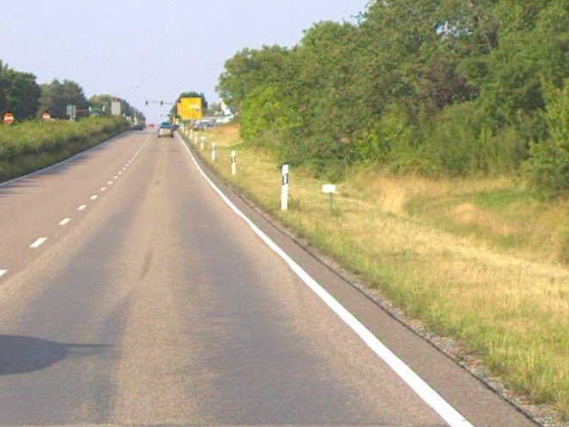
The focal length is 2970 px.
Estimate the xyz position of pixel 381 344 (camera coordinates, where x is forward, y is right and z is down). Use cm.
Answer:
(2316, 75, 101)

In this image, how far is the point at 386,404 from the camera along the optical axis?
58.1 ft

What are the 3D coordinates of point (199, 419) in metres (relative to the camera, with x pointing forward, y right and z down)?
(16.92, -0.49, 1.16)

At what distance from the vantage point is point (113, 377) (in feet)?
64.6

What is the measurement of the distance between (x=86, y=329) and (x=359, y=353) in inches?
146

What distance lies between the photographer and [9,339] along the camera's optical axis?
77.2ft

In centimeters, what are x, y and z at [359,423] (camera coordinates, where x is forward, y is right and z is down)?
(1646, 41, 115)

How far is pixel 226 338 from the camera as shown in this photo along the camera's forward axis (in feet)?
78.1

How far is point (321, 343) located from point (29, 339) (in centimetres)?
239

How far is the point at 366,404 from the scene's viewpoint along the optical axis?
1768 centimetres

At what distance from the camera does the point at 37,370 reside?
20.4 metres

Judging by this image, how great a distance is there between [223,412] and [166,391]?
1474 millimetres

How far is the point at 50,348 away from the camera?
22515 mm

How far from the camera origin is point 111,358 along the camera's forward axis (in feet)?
70.8

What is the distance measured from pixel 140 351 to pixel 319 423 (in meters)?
5.71

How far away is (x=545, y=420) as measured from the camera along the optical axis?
16984 millimetres

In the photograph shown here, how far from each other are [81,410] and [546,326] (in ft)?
28.3
